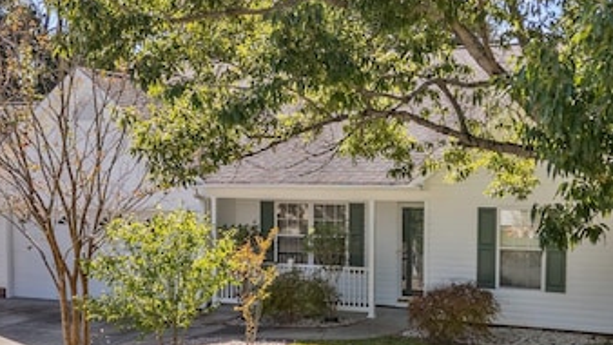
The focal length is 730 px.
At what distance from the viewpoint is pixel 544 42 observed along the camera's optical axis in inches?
225

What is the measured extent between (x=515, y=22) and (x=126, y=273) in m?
5.43

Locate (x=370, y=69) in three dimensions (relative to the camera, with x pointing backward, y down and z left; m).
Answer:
(-8.59, -1.18, -0.76)

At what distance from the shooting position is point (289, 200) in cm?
1641

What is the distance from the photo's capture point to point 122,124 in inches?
356

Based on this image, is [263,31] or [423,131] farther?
[423,131]

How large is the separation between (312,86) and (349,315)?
8310mm

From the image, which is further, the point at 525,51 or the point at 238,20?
the point at 238,20

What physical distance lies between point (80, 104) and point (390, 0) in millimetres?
5811

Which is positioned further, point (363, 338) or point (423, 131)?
point (423, 131)

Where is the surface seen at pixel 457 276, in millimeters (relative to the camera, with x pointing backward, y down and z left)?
(-14193, 2053, -2988)

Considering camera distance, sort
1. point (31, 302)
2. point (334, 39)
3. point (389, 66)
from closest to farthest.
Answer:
1. point (334, 39)
2. point (389, 66)
3. point (31, 302)

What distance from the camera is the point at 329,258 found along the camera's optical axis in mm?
15564

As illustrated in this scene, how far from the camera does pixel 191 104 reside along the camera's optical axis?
8.61 meters

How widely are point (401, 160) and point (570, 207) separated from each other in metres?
4.63

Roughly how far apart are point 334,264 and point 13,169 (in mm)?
7819

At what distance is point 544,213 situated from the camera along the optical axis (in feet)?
22.2

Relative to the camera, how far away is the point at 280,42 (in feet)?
25.5

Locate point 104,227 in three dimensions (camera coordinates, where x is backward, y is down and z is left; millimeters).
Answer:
(-10110, 757, 2702)

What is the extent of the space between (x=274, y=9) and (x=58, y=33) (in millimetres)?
2597

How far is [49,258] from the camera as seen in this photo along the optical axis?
18.8m

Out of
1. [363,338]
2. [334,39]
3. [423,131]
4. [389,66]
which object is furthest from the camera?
[423,131]

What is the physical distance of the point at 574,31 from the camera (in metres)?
5.37
